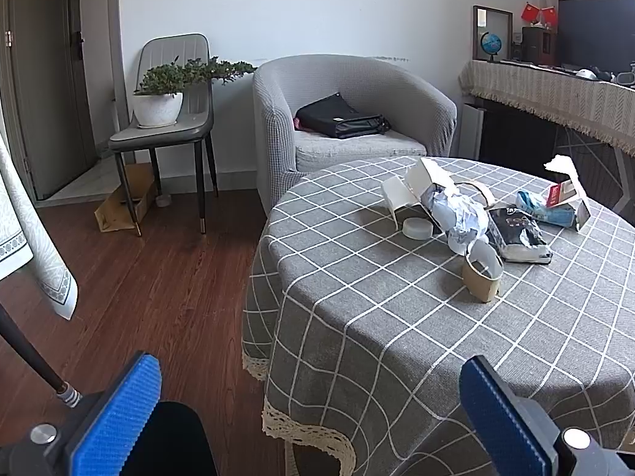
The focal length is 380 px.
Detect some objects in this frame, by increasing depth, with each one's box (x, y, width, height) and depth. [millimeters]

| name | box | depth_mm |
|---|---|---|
| white tape roll | [403, 217, 30, 24] | 357 |
| blue plastic packet | [514, 190, 63, 38] | 372 |
| open white box | [382, 157, 114, 71] | 377 |
| gray armchair | [253, 55, 204, 160] | 1298 |
| potted green plant | [132, 58, 123, 70] | 1343 |
| gray chair | [108, 34, 110, 202] | 1391 |
| black bag | [296, 94, 94, 45] | 1451 |

